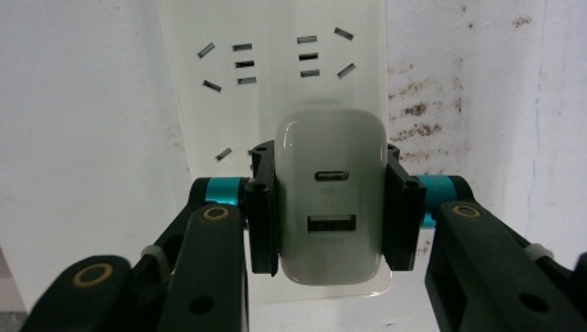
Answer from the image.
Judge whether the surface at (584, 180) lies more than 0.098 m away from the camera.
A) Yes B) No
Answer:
A)
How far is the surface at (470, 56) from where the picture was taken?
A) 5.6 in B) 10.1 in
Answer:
A)
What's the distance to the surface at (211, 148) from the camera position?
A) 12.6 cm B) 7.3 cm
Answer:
A)
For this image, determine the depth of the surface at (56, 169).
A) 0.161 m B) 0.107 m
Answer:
A)
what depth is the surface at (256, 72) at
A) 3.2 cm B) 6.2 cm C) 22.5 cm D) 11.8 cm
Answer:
D)
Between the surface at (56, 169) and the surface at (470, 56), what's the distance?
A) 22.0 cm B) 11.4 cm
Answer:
A)
